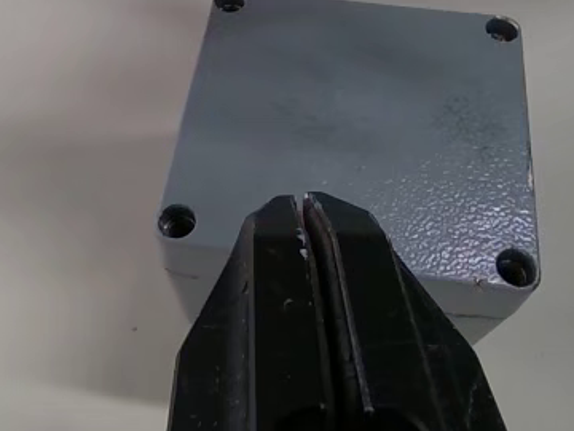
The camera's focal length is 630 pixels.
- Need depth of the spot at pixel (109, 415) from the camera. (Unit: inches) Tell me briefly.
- From where the picture was taken, the spot at pixel (109, 415) is about 6.4 in away.
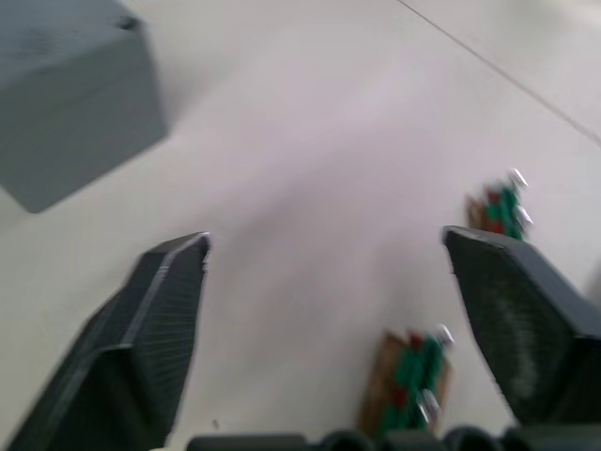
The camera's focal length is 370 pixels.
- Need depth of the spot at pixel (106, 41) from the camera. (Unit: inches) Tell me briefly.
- From where the picture was taken, the spot at pixel (106, 41) is about 4.9 in away.
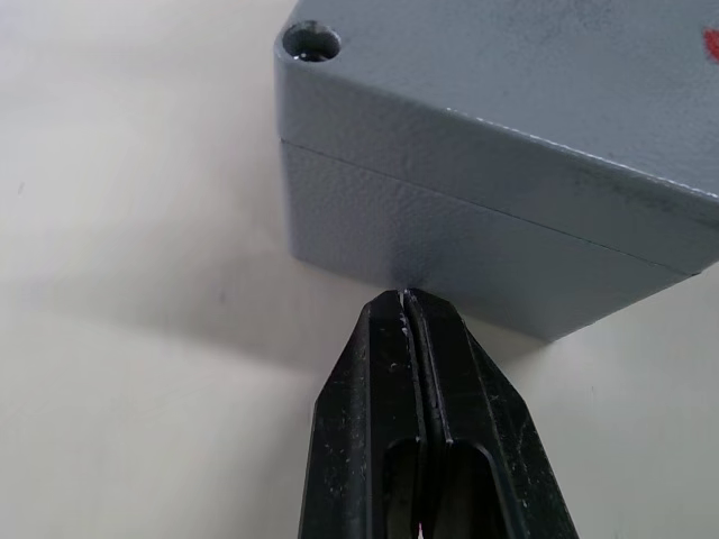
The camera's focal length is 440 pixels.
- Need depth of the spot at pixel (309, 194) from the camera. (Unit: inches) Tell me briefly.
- From where the picture was taken, the spot at pixel (309, 194) is about 3.0 in away.
